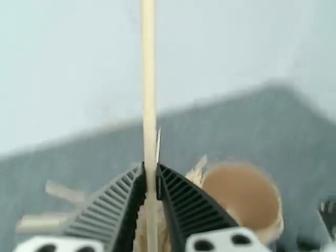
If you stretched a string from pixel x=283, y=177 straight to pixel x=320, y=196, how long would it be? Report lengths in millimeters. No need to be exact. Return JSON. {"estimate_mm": 78}
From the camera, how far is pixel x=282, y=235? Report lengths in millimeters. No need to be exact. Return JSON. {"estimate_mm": 392}
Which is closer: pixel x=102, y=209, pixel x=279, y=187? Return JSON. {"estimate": "pixel x=102, y=209"}
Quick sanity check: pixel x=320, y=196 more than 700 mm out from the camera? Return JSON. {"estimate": false}
